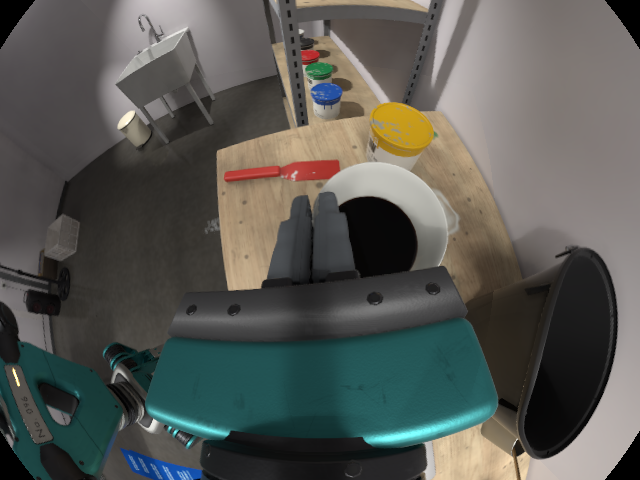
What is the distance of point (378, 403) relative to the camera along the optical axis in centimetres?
3.7

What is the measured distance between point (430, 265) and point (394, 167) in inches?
3.03

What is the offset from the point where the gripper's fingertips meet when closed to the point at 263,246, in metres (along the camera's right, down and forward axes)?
(-0.107, 0.032, 0.273)

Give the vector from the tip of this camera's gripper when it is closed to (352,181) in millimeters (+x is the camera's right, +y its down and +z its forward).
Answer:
(28, -27, 21)

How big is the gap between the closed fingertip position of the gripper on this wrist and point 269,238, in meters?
0.294

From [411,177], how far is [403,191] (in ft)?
0.063

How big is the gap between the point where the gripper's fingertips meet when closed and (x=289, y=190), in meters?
0.323

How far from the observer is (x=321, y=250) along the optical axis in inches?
3.83

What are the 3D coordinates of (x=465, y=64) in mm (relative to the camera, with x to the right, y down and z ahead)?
(361, -436, 351)

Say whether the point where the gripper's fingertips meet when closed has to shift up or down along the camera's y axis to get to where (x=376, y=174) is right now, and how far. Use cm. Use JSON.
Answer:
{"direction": "up", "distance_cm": 3.3}

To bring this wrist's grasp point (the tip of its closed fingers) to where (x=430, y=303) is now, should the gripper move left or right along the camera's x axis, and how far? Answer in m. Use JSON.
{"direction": "right", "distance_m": 0.033}

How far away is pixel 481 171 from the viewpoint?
1.515 ft

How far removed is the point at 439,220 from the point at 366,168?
68 mm

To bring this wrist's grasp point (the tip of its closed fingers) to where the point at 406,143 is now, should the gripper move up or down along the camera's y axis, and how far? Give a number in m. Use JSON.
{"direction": "up", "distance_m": 0.151}

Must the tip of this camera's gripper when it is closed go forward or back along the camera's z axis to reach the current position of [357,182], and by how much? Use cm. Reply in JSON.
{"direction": "forward", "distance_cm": 2.4}

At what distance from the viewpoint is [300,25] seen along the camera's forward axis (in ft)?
4.564

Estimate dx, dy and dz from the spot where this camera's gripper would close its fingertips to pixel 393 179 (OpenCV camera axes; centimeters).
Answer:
(6.1, -2.9, 1.7)

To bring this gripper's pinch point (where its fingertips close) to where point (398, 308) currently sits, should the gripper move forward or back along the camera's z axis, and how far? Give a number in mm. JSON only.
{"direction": "back", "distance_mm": 96}

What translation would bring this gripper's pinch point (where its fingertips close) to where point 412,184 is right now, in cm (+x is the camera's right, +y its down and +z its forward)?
(7.4, -2.4, 1.0)

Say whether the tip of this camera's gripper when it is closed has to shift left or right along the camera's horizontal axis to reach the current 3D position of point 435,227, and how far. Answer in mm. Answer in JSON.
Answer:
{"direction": "right", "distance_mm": 90}
